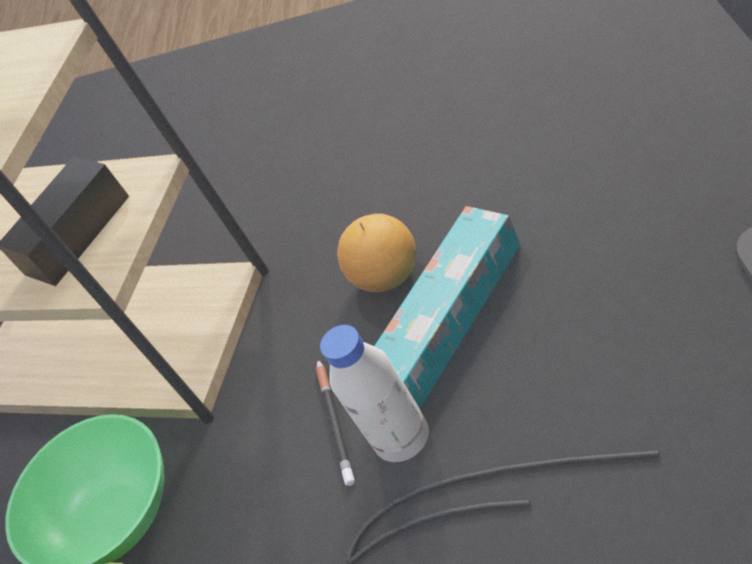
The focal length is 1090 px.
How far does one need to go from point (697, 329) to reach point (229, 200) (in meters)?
0.527

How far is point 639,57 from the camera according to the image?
3.548 feet

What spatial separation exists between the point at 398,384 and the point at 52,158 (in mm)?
693

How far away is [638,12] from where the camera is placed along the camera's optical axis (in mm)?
1125

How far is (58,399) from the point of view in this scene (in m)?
1.050

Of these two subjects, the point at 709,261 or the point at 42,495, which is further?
the point at 42,495

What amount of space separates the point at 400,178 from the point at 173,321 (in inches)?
10.44

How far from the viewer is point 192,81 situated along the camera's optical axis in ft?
4.394

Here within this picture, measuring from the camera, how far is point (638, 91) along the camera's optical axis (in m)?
1.052

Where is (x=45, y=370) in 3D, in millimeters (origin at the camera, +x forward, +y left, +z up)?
(1082, 327, -88)

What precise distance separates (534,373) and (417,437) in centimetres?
10.9

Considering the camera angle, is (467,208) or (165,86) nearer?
(467,208)

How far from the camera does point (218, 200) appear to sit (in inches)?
39.46

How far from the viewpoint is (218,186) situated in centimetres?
119.2

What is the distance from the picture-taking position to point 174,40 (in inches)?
125.31

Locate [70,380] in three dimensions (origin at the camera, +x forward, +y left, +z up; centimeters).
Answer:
(106.0, 29.6, -9.5)

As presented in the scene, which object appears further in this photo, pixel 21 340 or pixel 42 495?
pixel 21 340
